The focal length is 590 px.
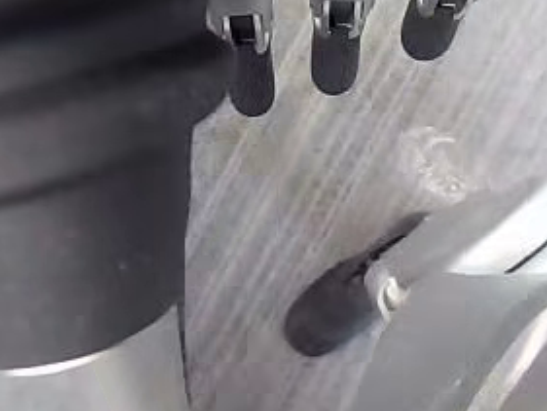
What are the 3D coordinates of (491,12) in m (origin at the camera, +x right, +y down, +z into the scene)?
(0.215, -0.187, 0.620)

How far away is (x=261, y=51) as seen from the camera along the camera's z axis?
0.537ft

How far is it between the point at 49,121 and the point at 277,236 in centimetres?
56.3

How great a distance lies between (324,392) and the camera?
1.917 feet

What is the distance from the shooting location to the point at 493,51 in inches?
24.22

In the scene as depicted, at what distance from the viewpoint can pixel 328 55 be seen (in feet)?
0.68

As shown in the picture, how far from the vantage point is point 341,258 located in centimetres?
60.0

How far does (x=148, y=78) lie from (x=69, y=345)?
25 mm

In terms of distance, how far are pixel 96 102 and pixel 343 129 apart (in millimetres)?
577

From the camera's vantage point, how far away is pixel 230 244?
0.61 m

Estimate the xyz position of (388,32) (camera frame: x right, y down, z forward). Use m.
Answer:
(0.114, -0.170, 0.623)

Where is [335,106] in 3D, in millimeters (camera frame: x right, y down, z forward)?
(63, -98, 621)

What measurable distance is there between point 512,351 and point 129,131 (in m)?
0.11

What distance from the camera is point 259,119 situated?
0.62 m

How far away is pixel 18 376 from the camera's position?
0.05 m

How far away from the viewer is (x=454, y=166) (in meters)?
0.60

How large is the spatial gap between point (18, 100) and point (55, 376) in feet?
0.08

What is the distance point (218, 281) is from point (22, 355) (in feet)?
1.84
